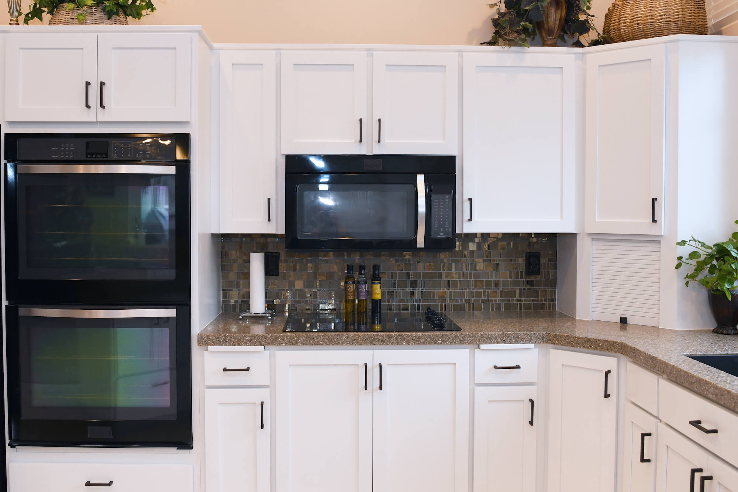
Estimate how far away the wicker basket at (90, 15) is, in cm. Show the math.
Endpoints: (49, 19), (127, 19)
Physical size ≈ 32.5 cm
Size in pixels = 127 - 49 = 78 px
Focal length ≈ 490 px
Depth = focal length · physical size / size in pixels = 490 · 32.5 / 78 = 204.2 cm
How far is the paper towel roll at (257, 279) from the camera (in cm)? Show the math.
Endpoints: (257, 252), (257, 313)
Physical size ≈ 29.2 cm
Size in pixels = 313 - 252 = 61 px
Depth = focal length · physical size / size in pixels = 490 · 29.2 / 61 = 234.6 cm
